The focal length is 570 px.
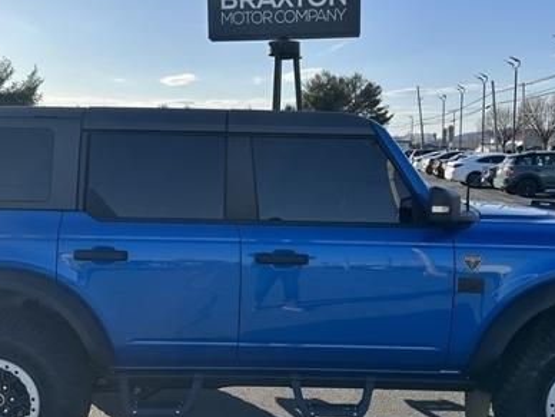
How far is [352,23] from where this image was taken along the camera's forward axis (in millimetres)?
9251

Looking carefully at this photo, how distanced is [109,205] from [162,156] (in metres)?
0.39

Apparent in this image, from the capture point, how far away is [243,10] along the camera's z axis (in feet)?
30.4

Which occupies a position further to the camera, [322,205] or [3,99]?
[3,99]

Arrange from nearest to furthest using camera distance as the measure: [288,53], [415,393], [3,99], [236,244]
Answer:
[236,244]
[415,393]
[288,53]
[3,99]

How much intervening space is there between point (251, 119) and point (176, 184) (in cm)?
55

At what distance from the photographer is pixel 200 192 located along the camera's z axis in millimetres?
3146

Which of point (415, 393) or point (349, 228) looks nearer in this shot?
point (349, 228)

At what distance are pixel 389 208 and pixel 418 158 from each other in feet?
138

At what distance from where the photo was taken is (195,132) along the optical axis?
3187mm

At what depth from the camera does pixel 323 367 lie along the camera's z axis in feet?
10.4

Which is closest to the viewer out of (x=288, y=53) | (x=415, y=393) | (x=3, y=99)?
(x=415, y=393)

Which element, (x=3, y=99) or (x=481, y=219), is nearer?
(x=481, y=219)

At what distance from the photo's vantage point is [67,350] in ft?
10.3

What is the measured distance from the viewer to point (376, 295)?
3043 mm

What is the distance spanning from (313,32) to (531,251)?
22.9 feet

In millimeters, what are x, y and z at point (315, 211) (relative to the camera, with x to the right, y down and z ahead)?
(208, 16, 3136)

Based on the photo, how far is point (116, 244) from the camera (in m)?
3.03

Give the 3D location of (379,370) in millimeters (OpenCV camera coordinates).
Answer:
(568, 898, 3165)

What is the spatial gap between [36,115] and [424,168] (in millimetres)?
36545

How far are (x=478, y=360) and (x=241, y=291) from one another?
52.6 inches

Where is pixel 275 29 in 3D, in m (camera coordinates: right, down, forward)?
(-0.03, -2.90, 9.31)

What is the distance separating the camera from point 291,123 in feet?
10.5
